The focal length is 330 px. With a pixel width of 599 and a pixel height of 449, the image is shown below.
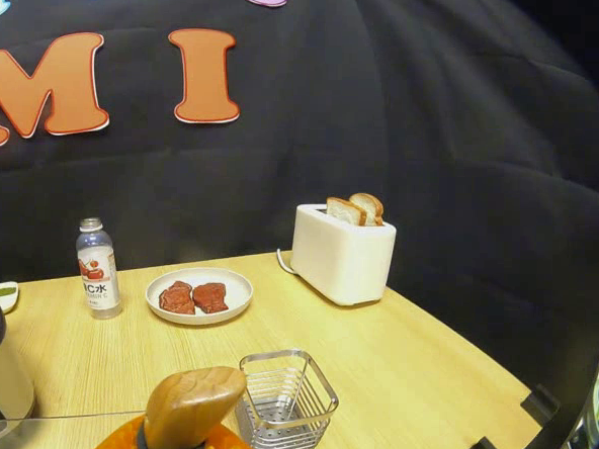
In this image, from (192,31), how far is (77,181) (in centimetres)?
53.3

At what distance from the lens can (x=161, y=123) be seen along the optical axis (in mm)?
689

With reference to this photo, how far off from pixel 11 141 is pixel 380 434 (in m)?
0.925

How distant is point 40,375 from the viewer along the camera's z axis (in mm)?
297

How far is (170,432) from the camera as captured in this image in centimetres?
8.1

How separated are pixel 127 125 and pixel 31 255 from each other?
44.5 cm

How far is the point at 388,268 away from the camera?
2.008 feet

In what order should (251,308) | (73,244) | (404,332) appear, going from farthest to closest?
(73,244), (251,308), (404,332)

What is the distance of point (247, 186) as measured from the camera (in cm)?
83.6

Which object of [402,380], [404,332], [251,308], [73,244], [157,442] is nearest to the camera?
[157,442]

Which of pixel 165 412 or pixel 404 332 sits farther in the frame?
pixel 404 332

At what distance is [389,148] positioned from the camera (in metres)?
1.015

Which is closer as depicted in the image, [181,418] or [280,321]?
[181,418]

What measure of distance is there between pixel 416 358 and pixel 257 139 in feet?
2.179

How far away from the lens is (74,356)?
36.1cm

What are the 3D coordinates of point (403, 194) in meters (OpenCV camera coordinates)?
(0.334, -0.112, 0.980)

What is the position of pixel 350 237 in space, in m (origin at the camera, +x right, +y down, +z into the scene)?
(0.090, 0.022, 0.558)

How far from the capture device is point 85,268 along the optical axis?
1.462ft

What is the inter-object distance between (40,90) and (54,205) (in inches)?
13.13

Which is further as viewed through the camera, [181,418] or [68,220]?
[68,220]

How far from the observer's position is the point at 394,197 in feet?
3.294

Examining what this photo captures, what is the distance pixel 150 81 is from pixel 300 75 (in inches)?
15.87

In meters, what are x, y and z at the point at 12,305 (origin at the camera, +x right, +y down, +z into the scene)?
(-0.584, 0.182, 0.454)
